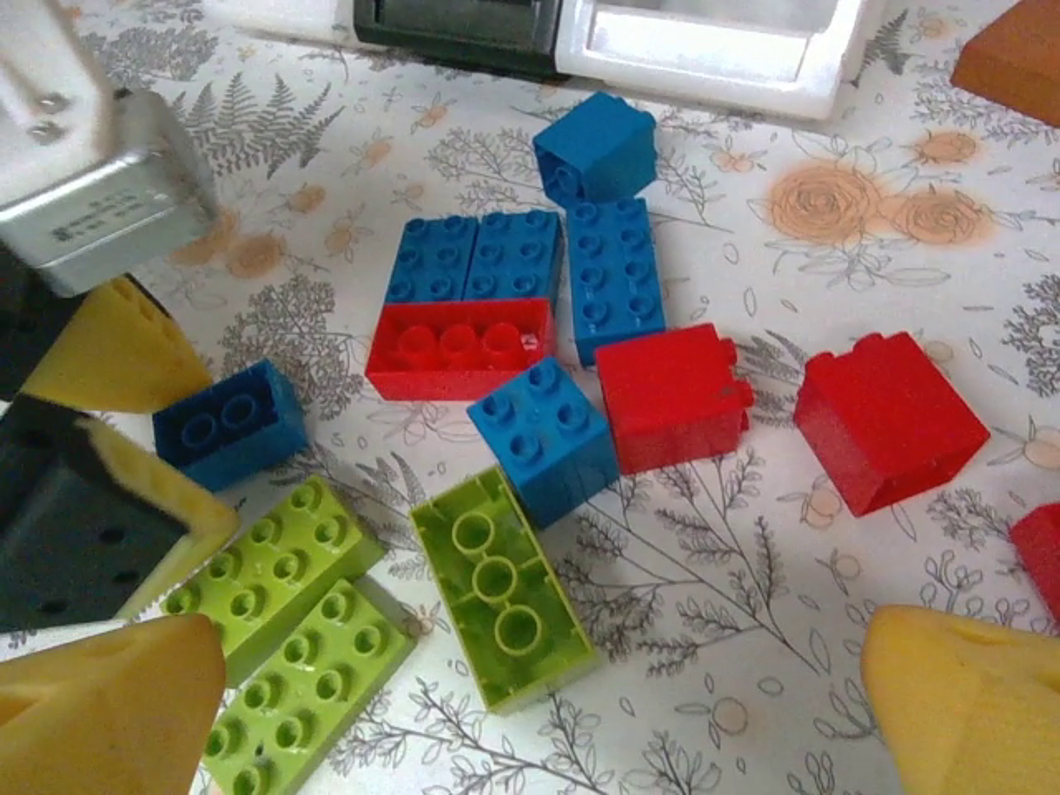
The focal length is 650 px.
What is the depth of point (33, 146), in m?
0.136
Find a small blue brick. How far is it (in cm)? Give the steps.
Pixel: (229, 431)
Edge pixels: (210, 390), (252, 474)
Size in pixels = √((252 − 210)² + (474 − 390)²) = 94 px
Physical size ≈ 3.6 cm
Depth = focal length × physical size / size in pixels = 650 × 3.6 / 94 = 24.9 cm
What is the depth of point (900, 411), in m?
0.176
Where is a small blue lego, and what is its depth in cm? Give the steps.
Pixel: (616, 297)
Edge pixels: (572, 286), (656, 276)
Size in pixels = √((656 − 572)² + (286 − 276)²) = 85 px
Physical size ≈ 3.0 cm
Depth = focal length × physical size / size in pixels = 650 × 3.0 / 85 = 22.9 cm
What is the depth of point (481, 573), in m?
0.187
